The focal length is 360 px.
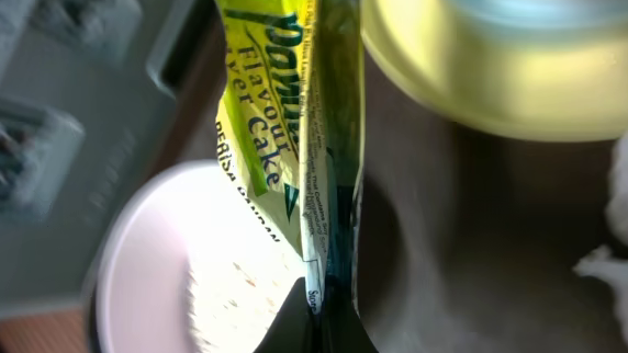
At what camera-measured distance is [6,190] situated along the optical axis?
174 mm

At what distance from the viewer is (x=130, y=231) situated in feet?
0.622

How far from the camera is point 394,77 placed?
0.581ft

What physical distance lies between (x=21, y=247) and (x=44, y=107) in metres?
0.080

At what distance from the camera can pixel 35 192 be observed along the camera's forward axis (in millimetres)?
186

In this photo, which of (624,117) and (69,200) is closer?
(624,117)

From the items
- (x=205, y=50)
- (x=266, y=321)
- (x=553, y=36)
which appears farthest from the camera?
(x=205, y=50)

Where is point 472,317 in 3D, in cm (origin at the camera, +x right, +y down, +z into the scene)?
(6.9, 6.1, 15.4)

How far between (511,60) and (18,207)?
0.830ft

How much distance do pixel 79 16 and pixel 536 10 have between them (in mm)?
210

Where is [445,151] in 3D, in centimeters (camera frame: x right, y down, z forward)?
(6.2, -1.2, 16.9)

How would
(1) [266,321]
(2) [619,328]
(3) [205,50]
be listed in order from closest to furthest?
(2) [619,328] < (1) [266,321] < (3) [205,50]

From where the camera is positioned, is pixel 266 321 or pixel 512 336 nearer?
pixel 512 336

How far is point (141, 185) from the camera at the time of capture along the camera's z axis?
0.755 ft

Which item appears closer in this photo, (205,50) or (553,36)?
(553,36)

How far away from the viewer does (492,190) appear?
0.158m

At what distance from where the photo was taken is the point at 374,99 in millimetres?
186

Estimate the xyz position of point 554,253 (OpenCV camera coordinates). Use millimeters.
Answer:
(99, 32, 146)

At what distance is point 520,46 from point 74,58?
210 mm

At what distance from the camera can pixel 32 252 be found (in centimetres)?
19.7

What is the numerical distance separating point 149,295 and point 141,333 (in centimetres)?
2.0

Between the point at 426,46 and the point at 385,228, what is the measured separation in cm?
9.2

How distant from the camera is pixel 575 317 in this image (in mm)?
140
